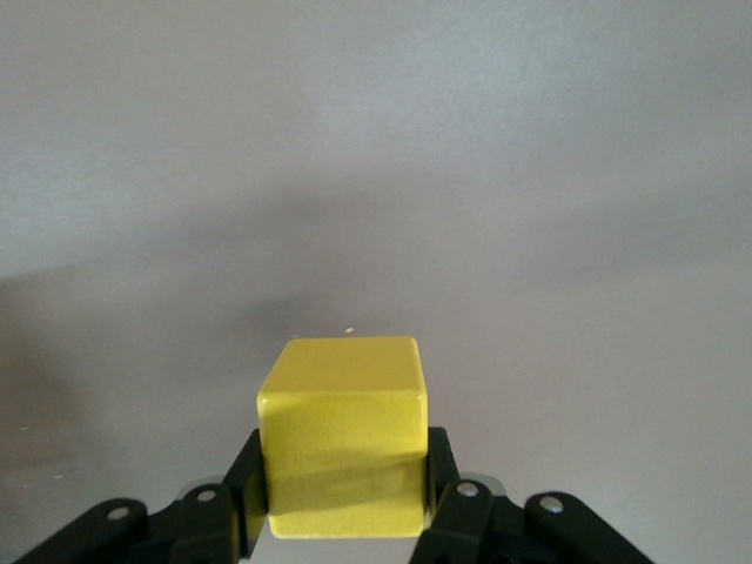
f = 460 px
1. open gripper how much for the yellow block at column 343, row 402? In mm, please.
About 50 millimeters.
